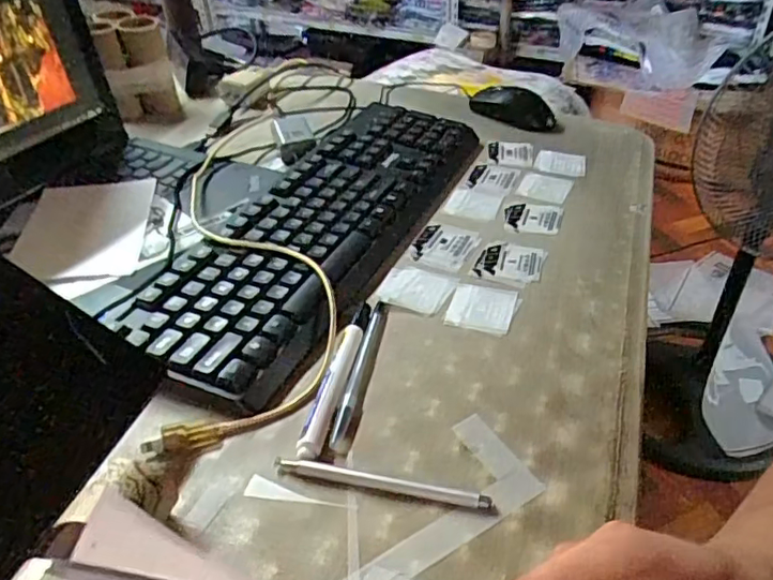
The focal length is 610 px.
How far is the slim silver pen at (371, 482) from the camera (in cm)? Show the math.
Edges: (275, 462), (494, 505)
Actual span across the view ~ 13.2 cm
Span in the image = sqrt((494 - 275)**2 + (505 - 462)**2) = 223 px
Depth = focal length * actual span / span in the image = 610 * 13.2 / 223 = 36.1 cm
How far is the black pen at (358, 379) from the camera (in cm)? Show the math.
Edges: (380, 302), (336, 456)
Actual span across the view ~ 11.3 cm
Span in the image = sqrt((380 - 336)**2 + (456 - 302)**2) = 160 px
Depth = focal length * actual span / span in the image = 610 * 11.3 / 160 = 43.1 cm
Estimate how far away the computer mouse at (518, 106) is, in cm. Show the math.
Edges: (470, 97), (556, 127)
Actual span across the view ~ 11.2 cm
Span in the image = sqrt((556 - 470)**2 + (127 - 97)**2) = 91 px
Depth = focal length * actual span / span in the image = 610 * 11.2 / 91 = 75.1 cm
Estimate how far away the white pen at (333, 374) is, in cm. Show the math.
Edges: (366, 304), (304, 460)
Actual span across the view ~ 11.5 cm
Span in the image = sqrt((366 - 304)**2 + (460 - 304)**2) = 168 px
Depth = focal length * actual span / span in the image = 610 * 11.5 / 168 = 41.8 cm
